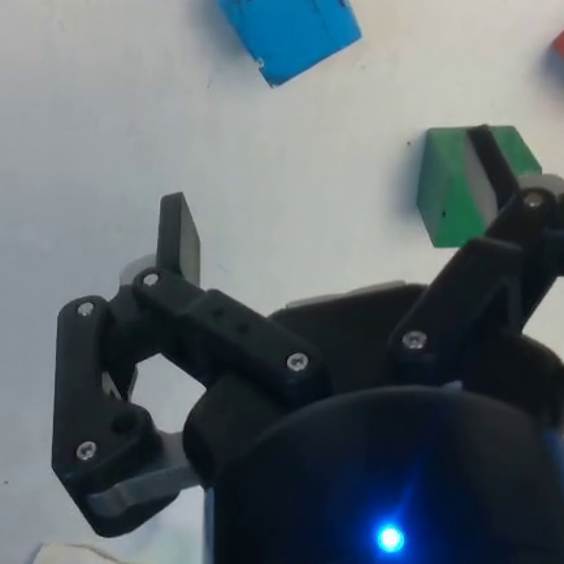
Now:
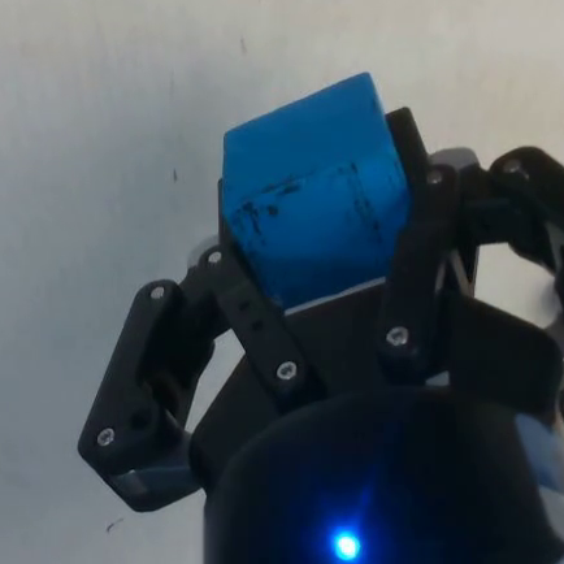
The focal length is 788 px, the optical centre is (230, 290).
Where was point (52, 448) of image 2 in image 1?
[55, 220]
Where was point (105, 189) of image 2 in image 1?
out of view
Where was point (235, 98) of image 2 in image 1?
out of view
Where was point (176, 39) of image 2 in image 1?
out of view
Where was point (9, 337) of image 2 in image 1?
[10, 96]
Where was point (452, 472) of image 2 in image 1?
on the gripper
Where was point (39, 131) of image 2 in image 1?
out of view
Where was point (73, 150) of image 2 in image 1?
out of view
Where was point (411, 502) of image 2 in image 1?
on the gripper
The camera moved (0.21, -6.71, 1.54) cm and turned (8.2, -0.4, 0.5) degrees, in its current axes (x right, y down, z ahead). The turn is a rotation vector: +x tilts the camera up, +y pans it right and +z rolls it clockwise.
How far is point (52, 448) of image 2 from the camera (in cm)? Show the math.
Same point in image 1: (55, 220)
Lens distortion: small
Without the rotation = (55, 220) rotated by (-8.2, 0.4, -0.5) degrees = (61, 335)
Shift in y = 335 - 448 = -113 px
Pixels from centre = 335 - 290 = 45 px
Depth = (focal length * move down - pixels from centre * move ahead) / shift = (788 * (-6.71) - 45 * 1.54) / (-113) = (-5287.48 - 69.3) / (-113) = -5356.78 / (-113) = 47.4 cm
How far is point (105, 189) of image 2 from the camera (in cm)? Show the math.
Same point in image 1: out of view, so can't triangulate
Depth by eye: about 38.5 cm
